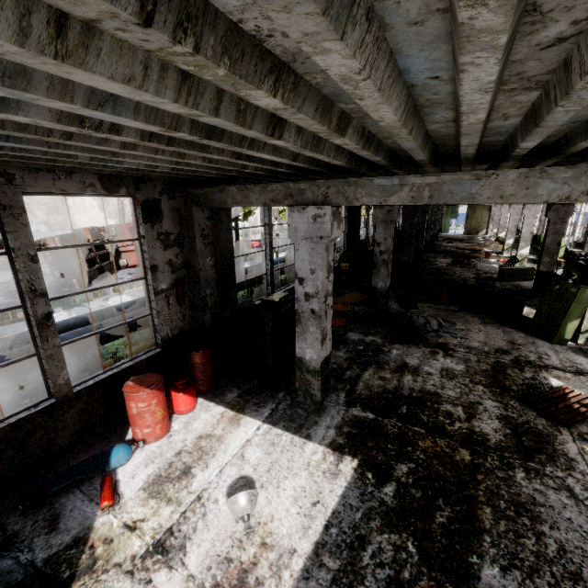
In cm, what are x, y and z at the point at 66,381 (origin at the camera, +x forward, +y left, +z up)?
(479, 370, -143)

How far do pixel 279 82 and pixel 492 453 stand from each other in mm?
5999

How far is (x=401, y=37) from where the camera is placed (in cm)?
135

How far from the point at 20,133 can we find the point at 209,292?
193 inches

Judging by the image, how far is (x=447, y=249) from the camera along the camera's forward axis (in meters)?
27.1

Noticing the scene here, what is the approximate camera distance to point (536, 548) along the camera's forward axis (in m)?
3.49

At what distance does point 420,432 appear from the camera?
5.31 m

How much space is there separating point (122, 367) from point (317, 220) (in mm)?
4601

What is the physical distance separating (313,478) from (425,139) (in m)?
4.75

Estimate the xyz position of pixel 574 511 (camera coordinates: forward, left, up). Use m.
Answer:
(3.91, -3.73, -2.89)

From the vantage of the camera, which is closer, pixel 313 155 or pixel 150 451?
pixel 313 155

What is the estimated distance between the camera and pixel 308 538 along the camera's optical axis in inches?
143

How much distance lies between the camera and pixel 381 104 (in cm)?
174

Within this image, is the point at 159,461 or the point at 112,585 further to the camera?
the point at 159,461

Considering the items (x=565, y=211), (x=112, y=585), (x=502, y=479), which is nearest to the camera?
(x=112, y=585)

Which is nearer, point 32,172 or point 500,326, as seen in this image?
point 32,172

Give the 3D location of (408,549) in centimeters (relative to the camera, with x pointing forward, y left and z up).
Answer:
(350, -136, -305)

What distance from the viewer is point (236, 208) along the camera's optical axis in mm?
14195

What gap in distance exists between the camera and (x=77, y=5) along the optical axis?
863mm

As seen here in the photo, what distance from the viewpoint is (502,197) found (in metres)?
3.81

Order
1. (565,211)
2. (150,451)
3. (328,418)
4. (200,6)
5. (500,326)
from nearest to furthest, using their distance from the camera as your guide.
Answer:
(200,6) < (150,451) < (328,418) < (500,326) < (565,211)

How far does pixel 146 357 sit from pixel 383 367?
5.53 metres

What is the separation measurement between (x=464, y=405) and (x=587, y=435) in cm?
190
